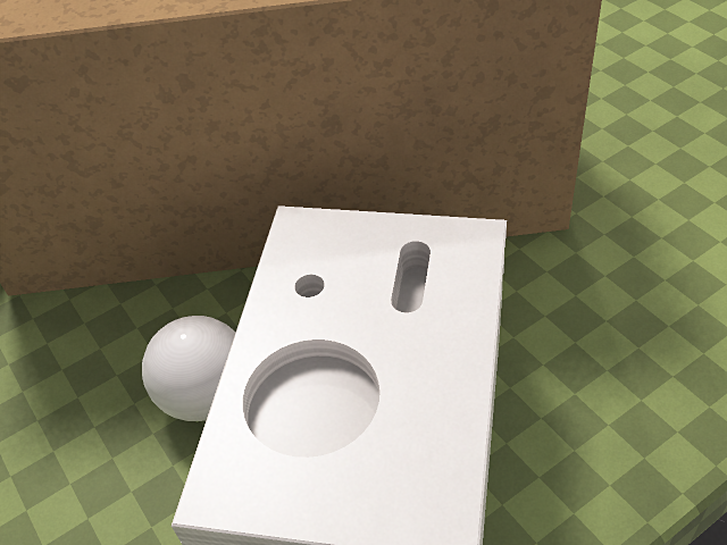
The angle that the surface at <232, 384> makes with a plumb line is 90 deg.
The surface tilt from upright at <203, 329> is 66 deg.
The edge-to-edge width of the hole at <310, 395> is 3.4 cm.
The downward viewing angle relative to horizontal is 49 deg.
